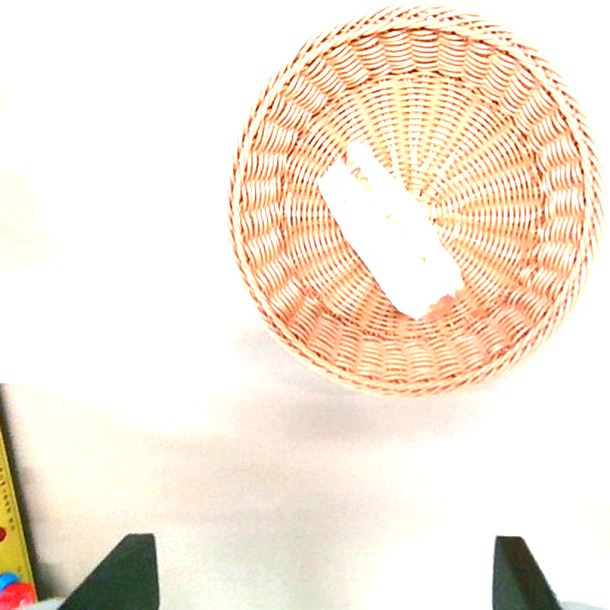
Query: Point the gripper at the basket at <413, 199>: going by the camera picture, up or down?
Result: up
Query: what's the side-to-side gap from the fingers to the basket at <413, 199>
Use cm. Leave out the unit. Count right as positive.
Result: 4.4
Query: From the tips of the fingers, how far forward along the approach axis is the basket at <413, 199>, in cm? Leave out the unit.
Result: 27.8
